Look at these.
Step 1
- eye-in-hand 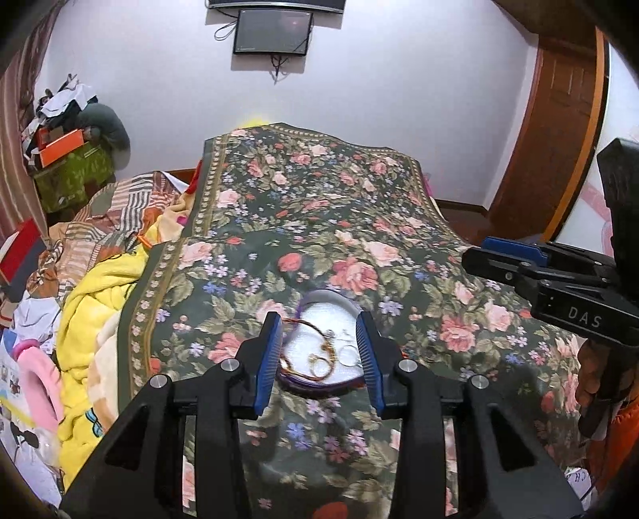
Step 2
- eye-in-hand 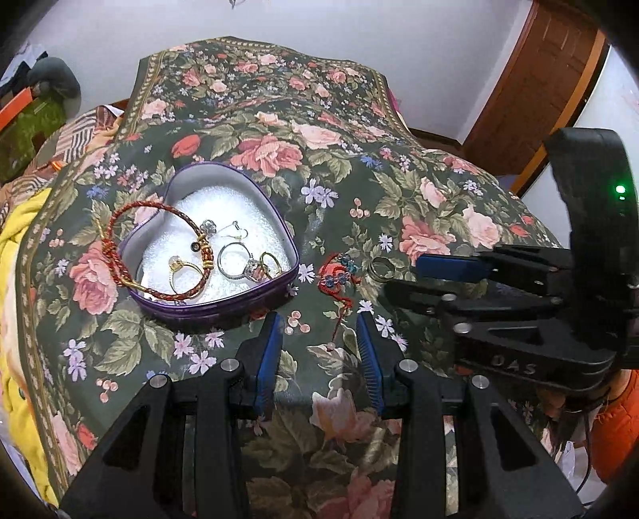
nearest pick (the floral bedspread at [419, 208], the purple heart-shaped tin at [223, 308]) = purple heart-shaped tin
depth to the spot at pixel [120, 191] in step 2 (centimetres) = 15.4
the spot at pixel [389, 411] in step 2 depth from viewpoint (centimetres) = 6.3
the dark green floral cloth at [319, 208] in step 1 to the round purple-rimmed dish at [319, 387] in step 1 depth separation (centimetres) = 30.4
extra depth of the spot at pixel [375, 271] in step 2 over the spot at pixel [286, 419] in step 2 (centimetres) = 7.6
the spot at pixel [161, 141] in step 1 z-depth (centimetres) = 115.9
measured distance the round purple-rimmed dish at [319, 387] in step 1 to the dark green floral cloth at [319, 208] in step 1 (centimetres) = 36.6
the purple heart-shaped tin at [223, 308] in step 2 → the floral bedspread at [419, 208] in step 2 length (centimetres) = 19.5
